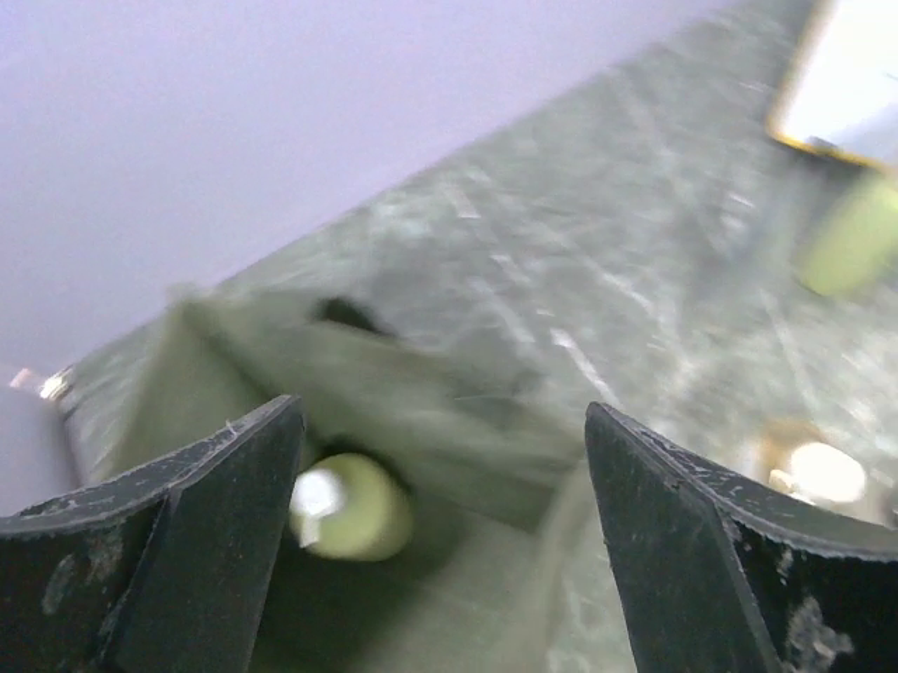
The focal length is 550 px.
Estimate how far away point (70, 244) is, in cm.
52.3
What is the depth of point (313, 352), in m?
0.290
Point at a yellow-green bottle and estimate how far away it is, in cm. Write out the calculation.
Pixel: (351, 511)
Edges: (347, 560), (357, 454)
Size in the image = √((357 − 347)² + (560 − 454)²) = 106 px
Actual size ≈ 7.8 cm
Distance from the camera = focal length × actual size ÷ size in the image = 550 × 7.8 ÷ 106 = 40.5 cm
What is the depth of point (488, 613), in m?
0.477
